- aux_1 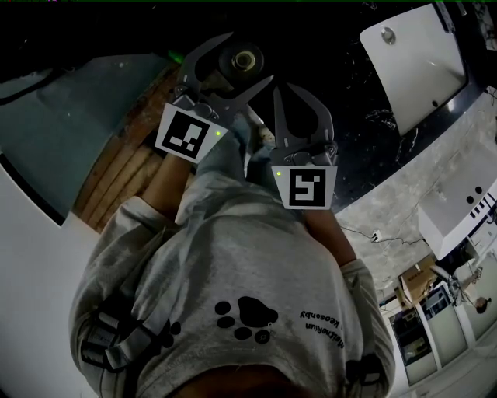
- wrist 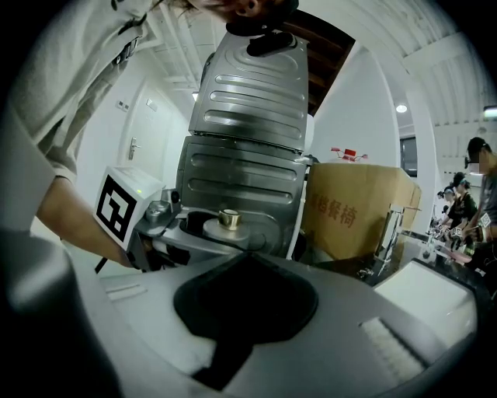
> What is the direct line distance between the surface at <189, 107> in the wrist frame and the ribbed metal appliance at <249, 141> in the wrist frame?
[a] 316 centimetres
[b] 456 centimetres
a
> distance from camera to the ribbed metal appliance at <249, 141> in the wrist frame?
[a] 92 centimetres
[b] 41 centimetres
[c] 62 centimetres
b
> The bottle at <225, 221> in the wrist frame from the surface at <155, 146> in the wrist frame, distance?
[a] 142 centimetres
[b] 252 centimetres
b
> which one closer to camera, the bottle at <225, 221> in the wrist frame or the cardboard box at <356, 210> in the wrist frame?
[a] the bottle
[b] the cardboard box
a
